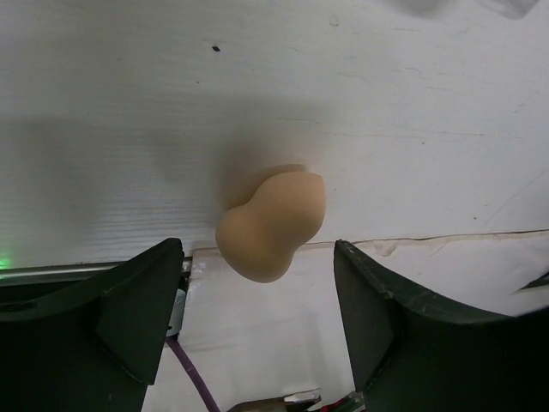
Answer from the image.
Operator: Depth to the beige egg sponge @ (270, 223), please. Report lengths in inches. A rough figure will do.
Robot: 6 in.
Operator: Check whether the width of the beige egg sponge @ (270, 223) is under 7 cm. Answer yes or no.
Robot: Yes.
